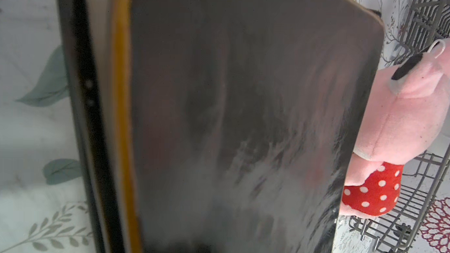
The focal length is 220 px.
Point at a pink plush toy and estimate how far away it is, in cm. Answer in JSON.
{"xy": [412, 88], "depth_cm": 20.0}
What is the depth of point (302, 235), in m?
0.17
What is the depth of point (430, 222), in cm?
68.2
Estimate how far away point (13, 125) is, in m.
0.09
